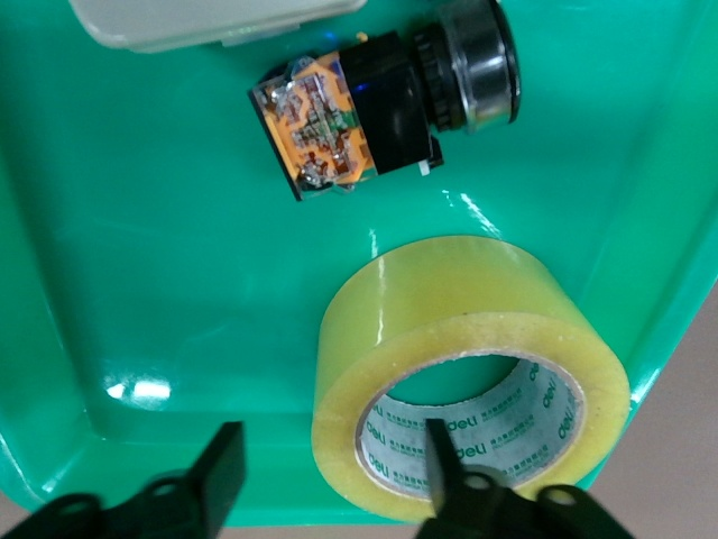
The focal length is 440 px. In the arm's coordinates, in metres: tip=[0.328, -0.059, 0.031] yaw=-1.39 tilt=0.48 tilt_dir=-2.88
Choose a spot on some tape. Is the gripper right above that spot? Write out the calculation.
Tape: at (440, 300)
Spot straight below the gripper: (335, 438)
Offset right in the picture ≈ 0.036 m
Offset up in the picture ≈ 0.060 m
Picture right, in the arm's axes = (cos(yaw), sin(yaw)) = (cos(-1.39), sin(-1.39)) = (0.180, -0.984)
Picture up, in the arm's axes = (-sin(yaw), cos(yaw)) = (0.984, 0.180)
Move = offset right × picture right + offset up × picture up = 0.036 × (0.180, -0.984) + 0.060 × (0.984, 0.180) = (0.066, -0.025) m
Target = tip + move = (0.328, -0.059) + (0.066, -0.025) = (0.394, -0.084) m
Distance to move = √(0.066² + (-0.025)²) = 0.071 m
Lined up (within 0.02 m)? 0.071 ≥ 0.02, so no
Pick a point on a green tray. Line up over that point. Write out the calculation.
Green tray: at (171, 281)
Spot straight below the gripper: (335, 438)
Offset right in the picture ≈ -0.060 m
Offset up in the picture ≈ 0.051 m
Picture right, in the arm's axes = (cos(yaw), sin(yaw)) = (cos(-1.39), sin(-1.39)) = (0.180, -0.984)
Picture up, in the arm's axes = (-sin(yaw), cos(yaw)) = (0.984, 0.180)
Move = offset right × picture right + offset up × picture up = -0.060 × (0.180, -0.984) + 0.051 × (0.984, 0.180) = (0.039, 0.068) m
Target = tip + move = (0.328, -0.059) + (0.039, 0.068) = (0.367, 0.009) m
Distance to move = √(0.039² + 0.068²) = 0.078 m
Already lined up (within 0.02 m)? 0.078 ≥ 0.02, so no
